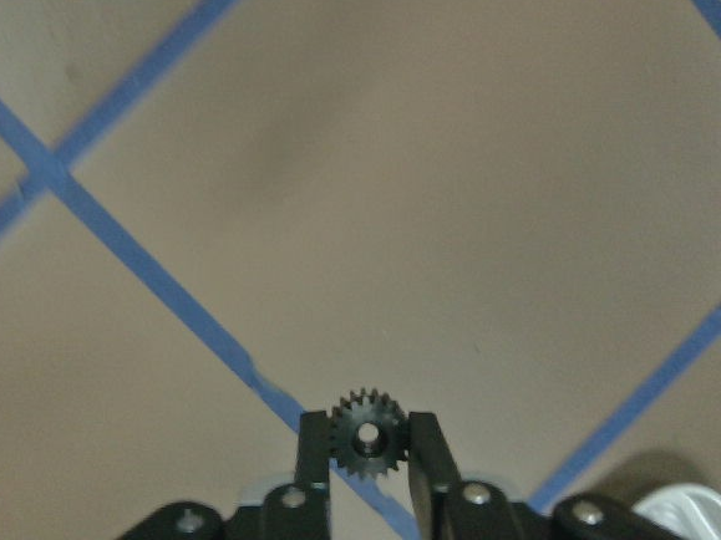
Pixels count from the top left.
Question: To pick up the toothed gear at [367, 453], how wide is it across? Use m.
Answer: 0.019 metres

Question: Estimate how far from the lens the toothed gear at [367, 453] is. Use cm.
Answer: 14.2 centimetres

